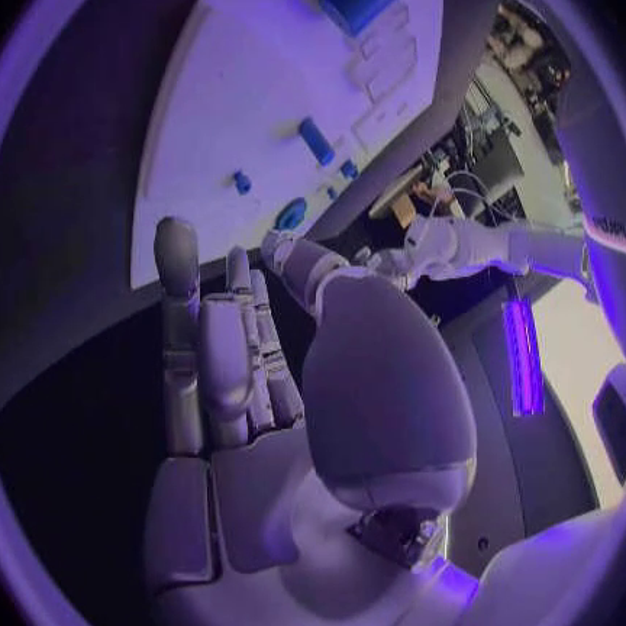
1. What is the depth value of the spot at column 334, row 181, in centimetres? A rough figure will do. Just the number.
32
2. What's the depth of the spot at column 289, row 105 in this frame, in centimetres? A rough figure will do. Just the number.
13
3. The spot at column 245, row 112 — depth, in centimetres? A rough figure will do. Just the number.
11
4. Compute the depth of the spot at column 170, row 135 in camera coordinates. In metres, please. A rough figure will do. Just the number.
0.08
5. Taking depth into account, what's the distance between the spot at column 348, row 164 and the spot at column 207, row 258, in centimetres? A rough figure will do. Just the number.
24
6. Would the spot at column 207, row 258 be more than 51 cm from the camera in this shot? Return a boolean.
False
